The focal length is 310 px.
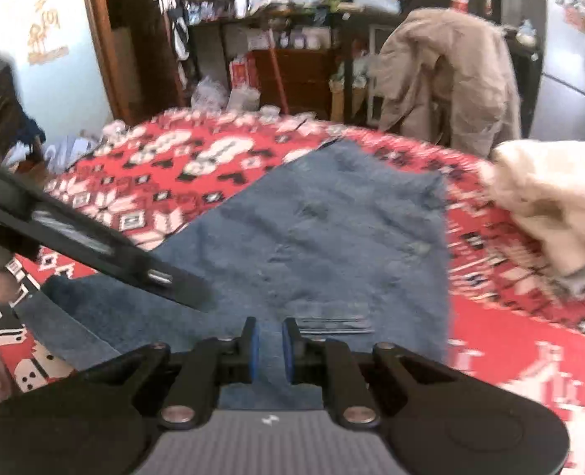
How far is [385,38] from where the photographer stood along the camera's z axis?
146.7 cm

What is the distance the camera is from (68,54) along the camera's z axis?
1127 mm

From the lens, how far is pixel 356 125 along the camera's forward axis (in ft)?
5.49

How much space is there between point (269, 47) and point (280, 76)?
0.639ft

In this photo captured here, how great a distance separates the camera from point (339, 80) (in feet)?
5.01

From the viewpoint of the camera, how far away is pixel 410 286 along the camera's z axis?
0.730 feet

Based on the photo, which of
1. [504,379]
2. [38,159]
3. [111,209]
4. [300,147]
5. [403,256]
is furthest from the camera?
[38,159]

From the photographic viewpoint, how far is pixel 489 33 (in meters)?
0.64

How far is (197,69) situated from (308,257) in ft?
7.60

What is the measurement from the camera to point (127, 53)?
2.27 metres

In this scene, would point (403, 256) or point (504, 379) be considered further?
point (403, 256)

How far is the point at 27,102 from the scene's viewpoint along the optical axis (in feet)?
3.34

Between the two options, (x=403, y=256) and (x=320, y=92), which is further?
(x=320, y=92)

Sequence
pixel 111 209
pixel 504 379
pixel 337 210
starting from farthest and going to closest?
pixel 111 209 → pixel 337 210 → pixel 504 379

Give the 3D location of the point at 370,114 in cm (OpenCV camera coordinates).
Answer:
(50.3, -77.8, 181.1)

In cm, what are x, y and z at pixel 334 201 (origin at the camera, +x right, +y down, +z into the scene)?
(4.0, -3.4, 29.5)

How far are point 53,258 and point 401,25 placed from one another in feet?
3.71

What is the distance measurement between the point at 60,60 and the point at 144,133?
4.367 ft

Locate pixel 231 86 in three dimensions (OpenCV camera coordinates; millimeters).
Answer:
(-413, -1078, 1986)

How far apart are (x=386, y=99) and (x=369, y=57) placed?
2.359ft

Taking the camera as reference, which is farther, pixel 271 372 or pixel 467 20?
pixel 467 20

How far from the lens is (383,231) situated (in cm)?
26.6

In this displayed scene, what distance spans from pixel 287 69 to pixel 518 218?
165.7 cm
